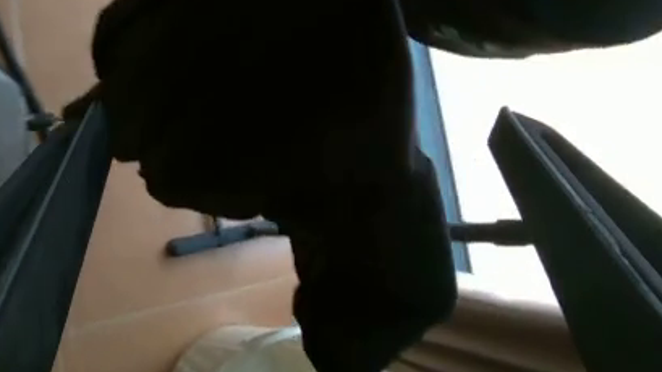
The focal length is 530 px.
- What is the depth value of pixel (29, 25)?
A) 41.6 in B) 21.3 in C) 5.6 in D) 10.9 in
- A) 41.6 in
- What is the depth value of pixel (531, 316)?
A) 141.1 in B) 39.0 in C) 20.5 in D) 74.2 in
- B) 39.0 in
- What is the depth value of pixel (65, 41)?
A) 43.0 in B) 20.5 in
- A) 43.0 in
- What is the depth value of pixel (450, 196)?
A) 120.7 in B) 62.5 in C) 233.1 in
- B) 62.5 in
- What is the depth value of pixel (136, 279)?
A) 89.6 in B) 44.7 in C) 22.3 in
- B) 44.7 in
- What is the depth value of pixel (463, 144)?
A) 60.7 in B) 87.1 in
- A) 60.7 in
